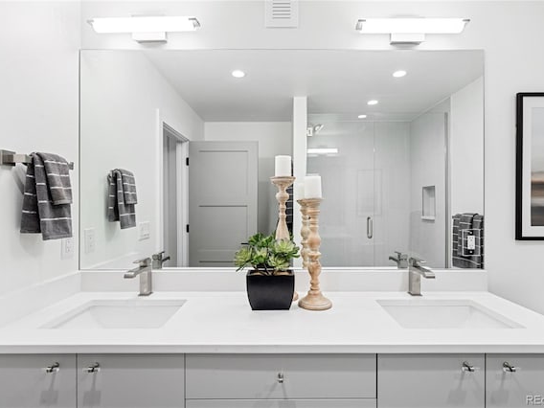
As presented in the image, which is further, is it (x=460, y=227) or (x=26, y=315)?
(x=460, y=227)

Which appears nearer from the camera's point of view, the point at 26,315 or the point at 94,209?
the point at 26,315

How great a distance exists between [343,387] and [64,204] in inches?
49.0

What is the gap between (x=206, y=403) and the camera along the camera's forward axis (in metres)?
1.12

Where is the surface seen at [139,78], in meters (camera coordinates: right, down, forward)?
(-0.67, -0.64, 1.79)

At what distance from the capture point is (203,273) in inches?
68.7

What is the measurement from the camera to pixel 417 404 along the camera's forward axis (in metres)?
1.10

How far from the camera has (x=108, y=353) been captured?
3.68 ft

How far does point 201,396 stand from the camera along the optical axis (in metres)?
1.12

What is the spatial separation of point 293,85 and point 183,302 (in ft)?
3.87

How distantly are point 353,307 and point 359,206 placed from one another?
51cm

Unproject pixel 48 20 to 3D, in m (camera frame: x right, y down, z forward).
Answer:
(-0.96, -0.79, 1.53)

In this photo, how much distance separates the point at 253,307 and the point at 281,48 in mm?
1256

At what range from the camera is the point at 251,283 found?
1.42 m

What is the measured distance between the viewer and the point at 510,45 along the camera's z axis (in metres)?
1.70

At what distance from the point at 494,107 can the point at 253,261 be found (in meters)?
1.42

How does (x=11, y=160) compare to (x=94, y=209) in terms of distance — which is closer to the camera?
(x=11, y=160)

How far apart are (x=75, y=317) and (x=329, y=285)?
1.14 m

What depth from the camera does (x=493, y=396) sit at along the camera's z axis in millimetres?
1103

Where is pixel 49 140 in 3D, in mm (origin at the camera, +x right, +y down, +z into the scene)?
(-963, -276, 1534)

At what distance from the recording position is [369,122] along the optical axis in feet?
5.68
